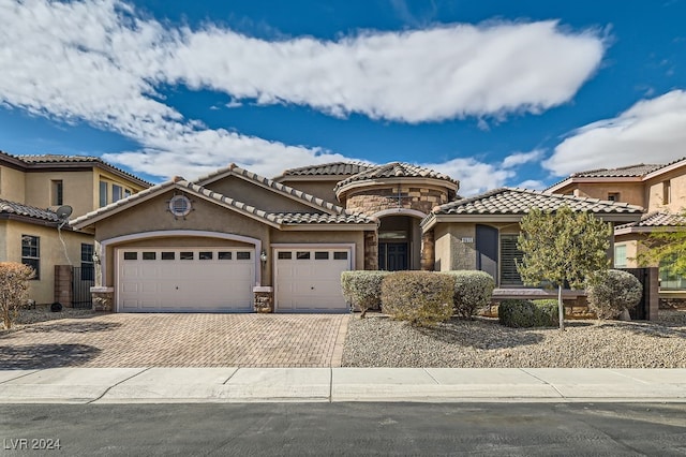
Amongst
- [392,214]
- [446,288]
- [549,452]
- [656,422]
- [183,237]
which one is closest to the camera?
[549,452]

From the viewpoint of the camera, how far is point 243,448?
5.08 m

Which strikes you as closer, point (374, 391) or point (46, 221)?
point (374, 391)

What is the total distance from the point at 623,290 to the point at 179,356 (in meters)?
12.3

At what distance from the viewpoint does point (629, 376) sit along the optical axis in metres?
8.25

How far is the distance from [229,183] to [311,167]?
250 inches

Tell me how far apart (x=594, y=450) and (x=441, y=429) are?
5.95ft

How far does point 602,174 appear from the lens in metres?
26.9

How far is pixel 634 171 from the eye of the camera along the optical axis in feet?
90.0

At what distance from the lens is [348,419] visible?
19.8 ft

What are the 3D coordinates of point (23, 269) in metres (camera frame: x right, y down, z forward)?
(-9.69, 1.25, 12.70)

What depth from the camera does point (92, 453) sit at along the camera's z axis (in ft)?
16.3

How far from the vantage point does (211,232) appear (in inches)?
588

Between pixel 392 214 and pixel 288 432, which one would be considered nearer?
pixel 288 432

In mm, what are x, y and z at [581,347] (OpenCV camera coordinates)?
(5538, 2751, 9734)

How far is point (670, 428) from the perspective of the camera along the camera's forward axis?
5.77m

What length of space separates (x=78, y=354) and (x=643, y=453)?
10702 millimetres

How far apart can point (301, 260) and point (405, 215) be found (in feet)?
18.6

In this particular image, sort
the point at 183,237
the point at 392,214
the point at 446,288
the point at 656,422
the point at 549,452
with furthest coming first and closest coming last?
the point at 392,214 > the point at 183,237 > the point at 446,288 > the point at 656,422 > the point at 549,452

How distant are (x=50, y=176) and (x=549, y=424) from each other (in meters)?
24.1

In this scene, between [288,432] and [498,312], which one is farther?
[498,312]

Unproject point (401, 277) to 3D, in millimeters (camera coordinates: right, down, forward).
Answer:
(1529, 1276, 10969)

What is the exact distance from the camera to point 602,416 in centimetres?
622
